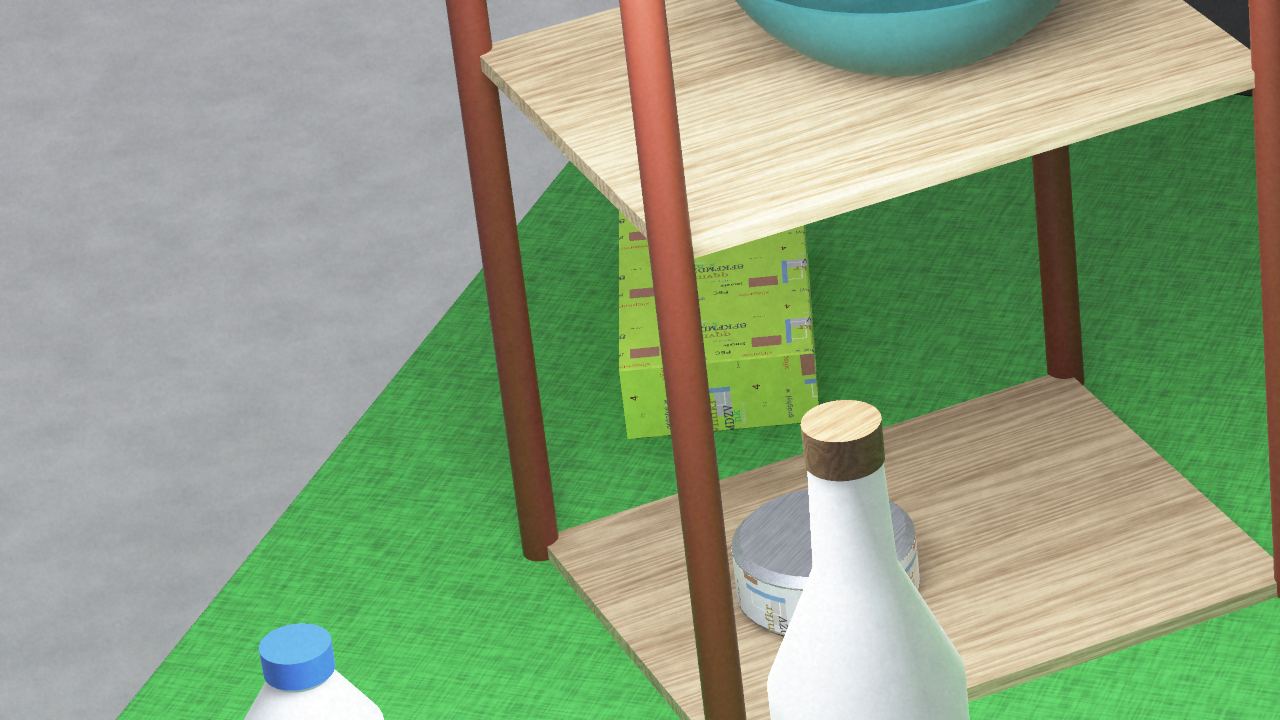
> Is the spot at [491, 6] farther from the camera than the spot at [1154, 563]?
yes
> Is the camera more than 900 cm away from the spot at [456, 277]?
no
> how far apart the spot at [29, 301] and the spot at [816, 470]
224 cm
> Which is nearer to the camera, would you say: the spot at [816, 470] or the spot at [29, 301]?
the spot at [816, 470]
